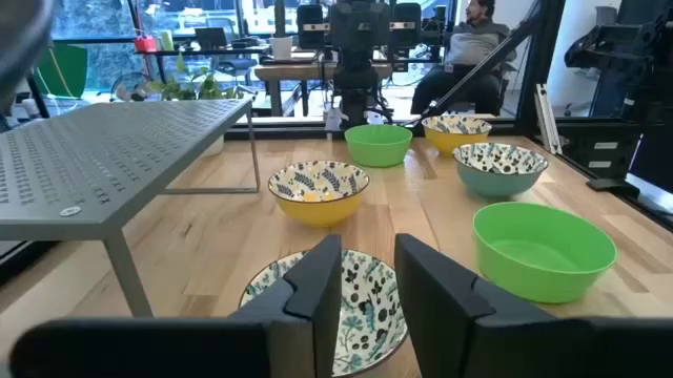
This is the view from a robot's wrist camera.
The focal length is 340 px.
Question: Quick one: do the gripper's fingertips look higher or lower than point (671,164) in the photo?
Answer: lower

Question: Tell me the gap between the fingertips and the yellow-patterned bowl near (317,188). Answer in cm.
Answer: 35.7 cm

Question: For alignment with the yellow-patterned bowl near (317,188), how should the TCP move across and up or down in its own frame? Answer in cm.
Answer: 4.1 cm to the left; 9.8 cm down

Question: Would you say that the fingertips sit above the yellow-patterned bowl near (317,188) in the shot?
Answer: no

